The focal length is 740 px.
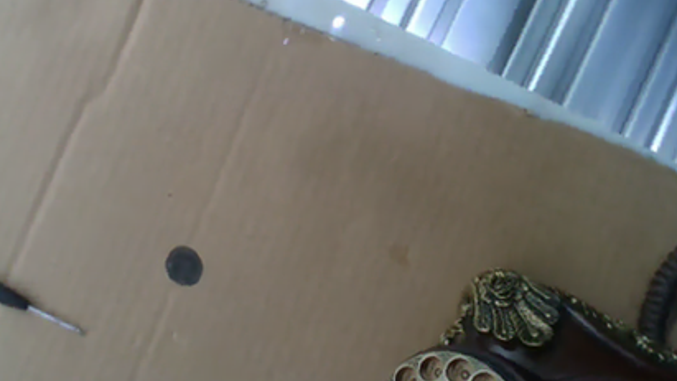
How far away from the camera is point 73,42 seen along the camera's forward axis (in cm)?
41.6

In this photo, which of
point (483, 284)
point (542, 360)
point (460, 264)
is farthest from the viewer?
point (460, 264)

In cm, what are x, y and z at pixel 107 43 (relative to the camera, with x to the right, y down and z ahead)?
(-13.1, -8.4, 41.9)

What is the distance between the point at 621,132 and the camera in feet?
1.489

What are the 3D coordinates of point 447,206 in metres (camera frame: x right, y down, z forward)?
(0.062, 0.010, 0.432)

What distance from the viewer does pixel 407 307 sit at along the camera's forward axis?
424 mm

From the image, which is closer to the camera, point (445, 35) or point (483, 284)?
point (483, 284)

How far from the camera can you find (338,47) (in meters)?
0.434

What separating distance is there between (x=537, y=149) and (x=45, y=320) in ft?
0.973

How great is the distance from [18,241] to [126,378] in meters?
0.097

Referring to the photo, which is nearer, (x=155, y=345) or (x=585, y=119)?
(x=155, y=345)

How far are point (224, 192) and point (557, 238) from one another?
7.57 inches

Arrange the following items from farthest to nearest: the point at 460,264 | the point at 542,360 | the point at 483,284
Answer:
the point at 460,264 → the point at 483,284 → the point at 542,360

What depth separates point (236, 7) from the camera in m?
0.429

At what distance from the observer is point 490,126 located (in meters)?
0.439

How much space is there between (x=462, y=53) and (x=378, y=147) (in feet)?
0.253

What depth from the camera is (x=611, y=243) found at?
441 mm

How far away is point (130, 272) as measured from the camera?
0.411 m

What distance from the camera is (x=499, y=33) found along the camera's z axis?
0.453 metres

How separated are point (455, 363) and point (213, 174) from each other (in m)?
0.170

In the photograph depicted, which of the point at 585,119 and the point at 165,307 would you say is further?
the point at 585,119

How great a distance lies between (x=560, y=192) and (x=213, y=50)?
21.6 cm

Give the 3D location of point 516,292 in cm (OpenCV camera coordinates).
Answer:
(9.1, 5.2, 38.8)
